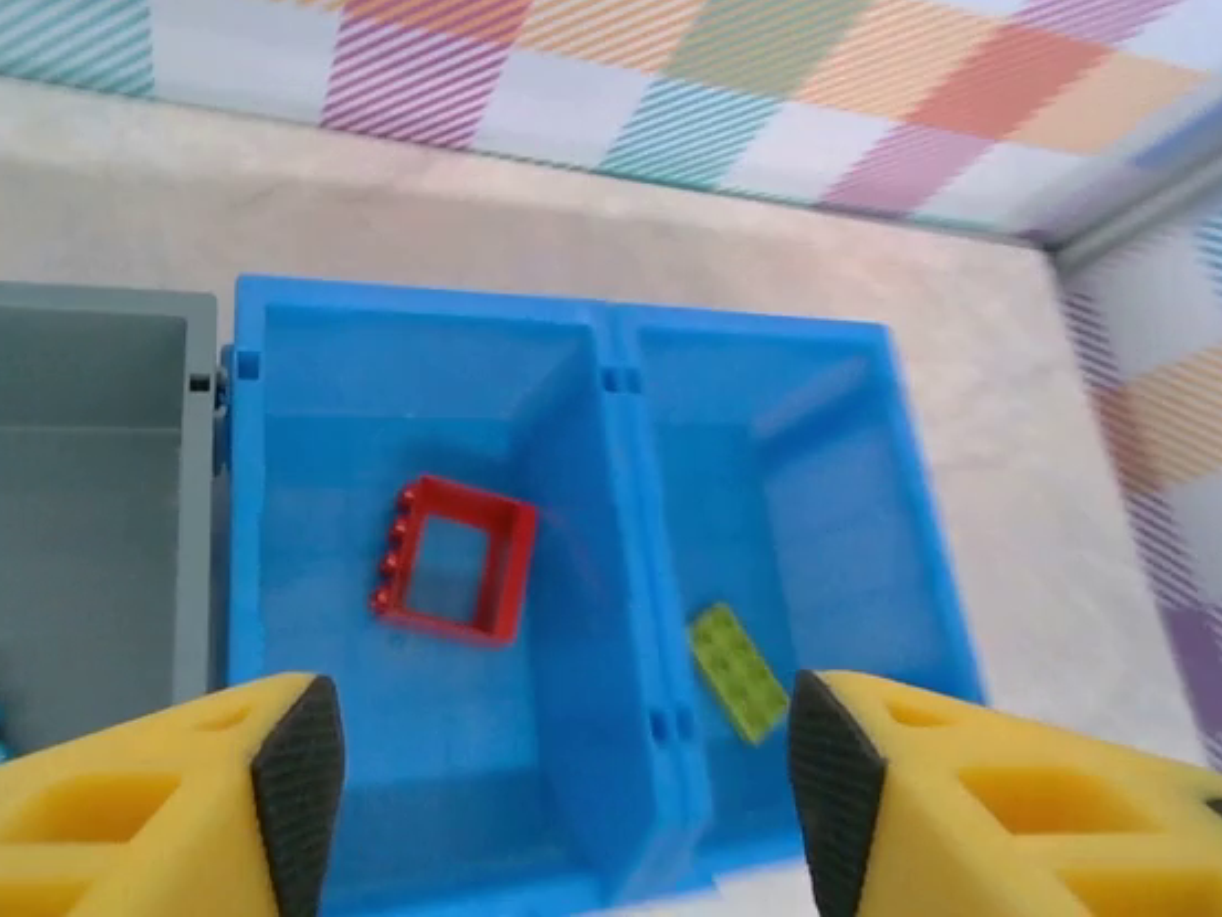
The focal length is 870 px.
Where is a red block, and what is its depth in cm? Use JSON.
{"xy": [509, 520], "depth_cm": 41.0}
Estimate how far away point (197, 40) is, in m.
0.427
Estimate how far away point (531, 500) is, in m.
0.415
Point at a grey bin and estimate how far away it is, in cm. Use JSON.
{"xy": [36, 418], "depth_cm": 36.4}
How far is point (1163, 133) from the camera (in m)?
0.602
